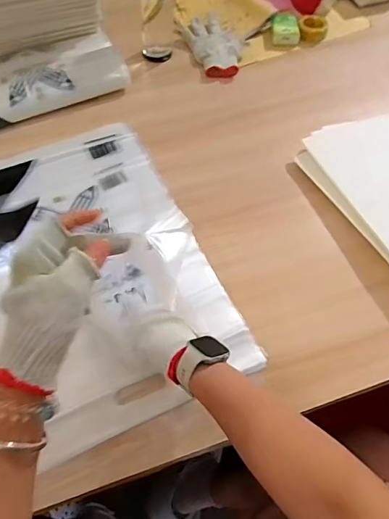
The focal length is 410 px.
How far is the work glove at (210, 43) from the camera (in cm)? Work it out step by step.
Endpoints: (196, 17), (230, 78)
Real span ~ 14.9 cm
Span in the image = sqrt((230 - 196)**2 + (78 - 17)**2) = 70 px
Distance from the camera = focal length * real span / span in the image = 410 * 14.9 / 70 = 87.3 cm
